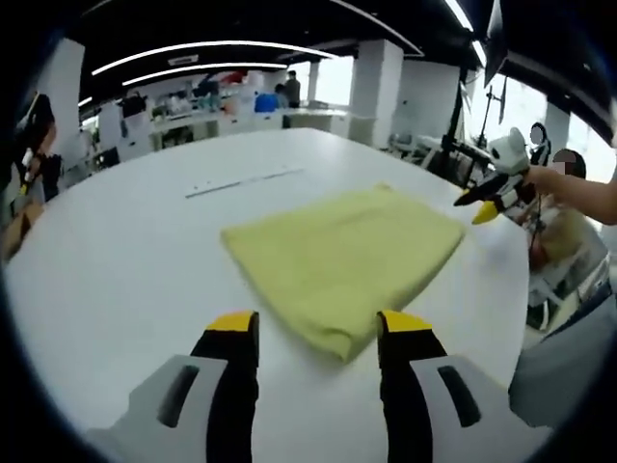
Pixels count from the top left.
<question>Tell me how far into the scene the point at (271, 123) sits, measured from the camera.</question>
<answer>86.0 inches.</answer>
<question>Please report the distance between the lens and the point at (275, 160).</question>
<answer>22.1 inches.</answer>
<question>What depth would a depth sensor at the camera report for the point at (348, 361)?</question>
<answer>5.7 inches.</answer>
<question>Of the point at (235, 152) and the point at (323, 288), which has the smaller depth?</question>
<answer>The point at (323, 288).</answer>
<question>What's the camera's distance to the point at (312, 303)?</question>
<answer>7.5 inches.</answer>
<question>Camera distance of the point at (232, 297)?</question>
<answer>7.6 inches.</answer>
